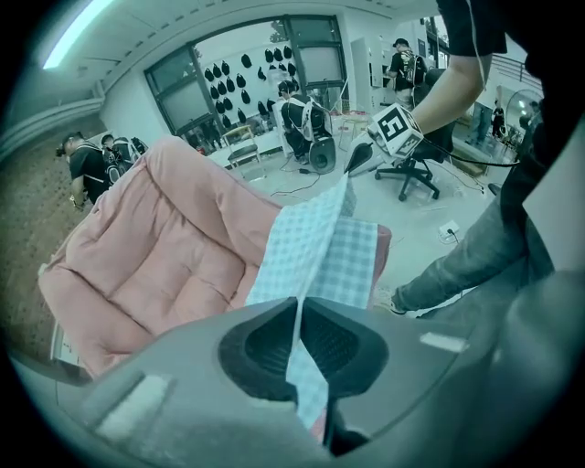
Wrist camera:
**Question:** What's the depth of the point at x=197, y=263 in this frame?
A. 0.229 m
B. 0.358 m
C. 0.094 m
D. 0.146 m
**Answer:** B.

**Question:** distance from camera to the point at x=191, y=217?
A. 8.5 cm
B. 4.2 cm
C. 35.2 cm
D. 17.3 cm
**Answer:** C.

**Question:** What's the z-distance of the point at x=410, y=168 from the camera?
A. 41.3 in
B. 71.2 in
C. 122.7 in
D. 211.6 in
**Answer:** A.

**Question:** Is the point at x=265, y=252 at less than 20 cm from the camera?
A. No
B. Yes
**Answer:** A.

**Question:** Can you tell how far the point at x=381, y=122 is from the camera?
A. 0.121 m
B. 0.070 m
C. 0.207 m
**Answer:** C.

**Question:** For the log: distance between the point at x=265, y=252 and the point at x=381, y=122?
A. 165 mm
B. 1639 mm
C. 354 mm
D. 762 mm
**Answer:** C.

